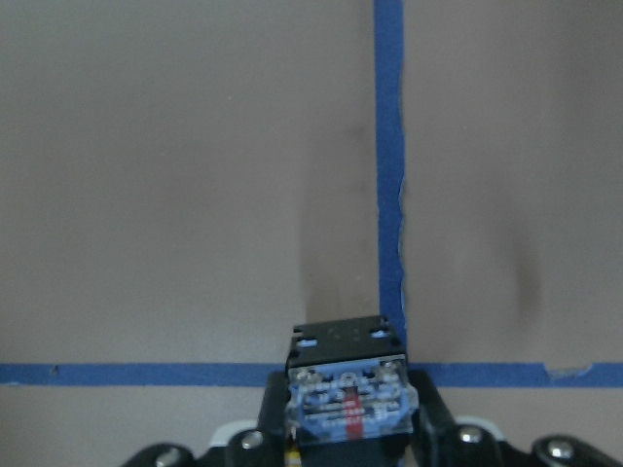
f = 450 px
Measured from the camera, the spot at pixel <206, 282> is 7 inches away.
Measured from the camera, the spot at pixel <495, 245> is 6 inches away.
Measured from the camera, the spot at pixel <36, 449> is 8 inches away.
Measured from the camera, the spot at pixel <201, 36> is 6 inches away.
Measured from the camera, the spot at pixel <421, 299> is 6 inches away.
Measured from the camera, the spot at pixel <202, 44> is 6 inches away.
